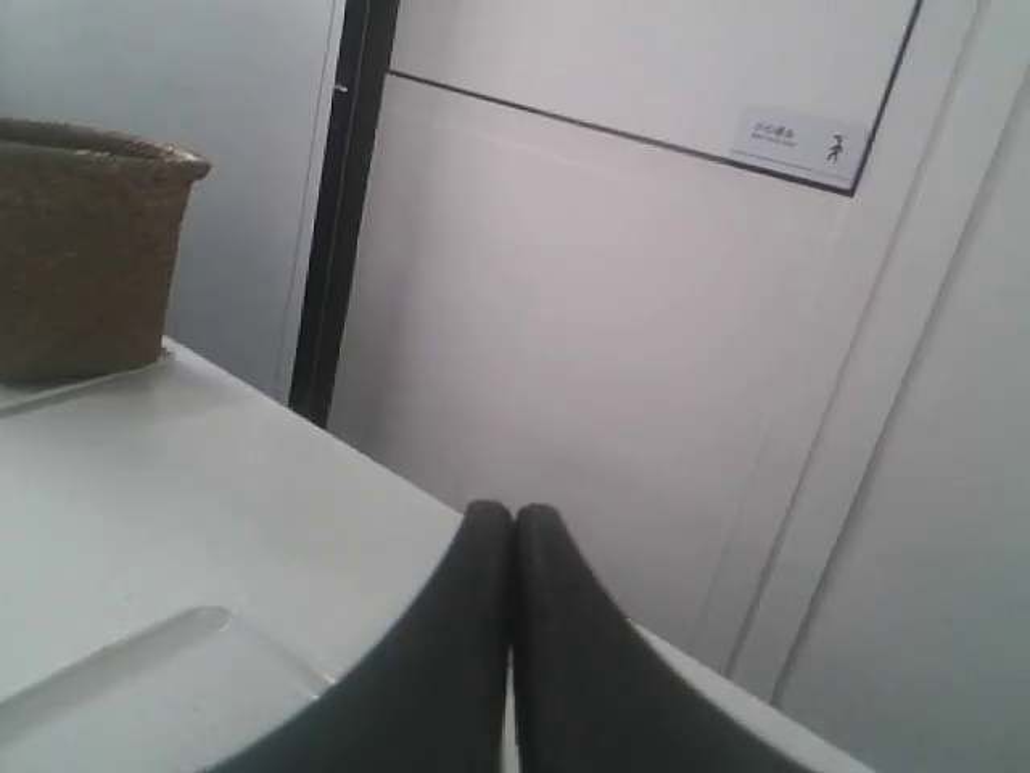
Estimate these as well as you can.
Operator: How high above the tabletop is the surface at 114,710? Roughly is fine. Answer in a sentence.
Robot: Measured up from the tabletop, the surface at 114,710 is at 0 mm.
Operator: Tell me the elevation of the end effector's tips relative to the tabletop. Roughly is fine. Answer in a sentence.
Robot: The tool tip's height over the tabletop is 325 mm.
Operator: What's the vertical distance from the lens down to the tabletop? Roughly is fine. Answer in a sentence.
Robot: The lens's height over the tabletop is 389 mm.
